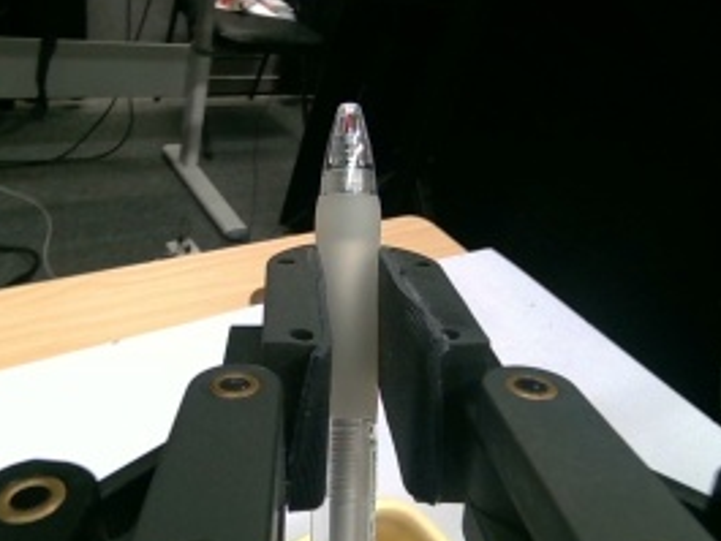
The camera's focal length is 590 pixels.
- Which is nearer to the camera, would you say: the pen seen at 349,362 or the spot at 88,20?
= pen seen at 349,362
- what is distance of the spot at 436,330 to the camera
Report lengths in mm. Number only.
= 79
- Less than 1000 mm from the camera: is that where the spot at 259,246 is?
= yes
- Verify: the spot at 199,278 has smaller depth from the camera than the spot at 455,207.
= yes
